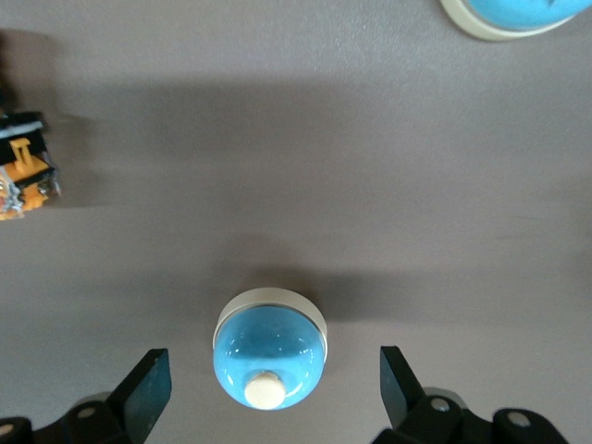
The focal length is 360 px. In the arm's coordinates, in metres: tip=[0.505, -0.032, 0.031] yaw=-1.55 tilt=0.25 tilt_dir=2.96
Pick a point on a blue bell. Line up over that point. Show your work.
Blue bell: at (270, 356)
Going straight down, the gripper lands at: (275, 344)
Offset right in the image: about -0.002 m
Offset up in the image: about -0.006 m
Image right, in the arm's axes = (cos(yaw), sin(yaw)) = (cos(-1.55), sin(-1.55)) = (0.021, -1.000)
Image up, in the arm's axes = (-sin(yaw), cos(yaw)) = (1.000, 0.021)
Move = offset right * image right + offset up * image up = -0.002 * (0.021, -1.000) + (-0.006) * (1.000, 0.021) = (-0.006, 0.002) m
Target = tip + move = (0.505, -0.032) + (-0.006, 0.002) = (0.499, -0.030) m
Distance to move = sqrt((-0.006)^2 + 0.002^2) = 0.006 m
Lined up to begin with (within 0.02 m)? 0.006 < 0.02, so yes
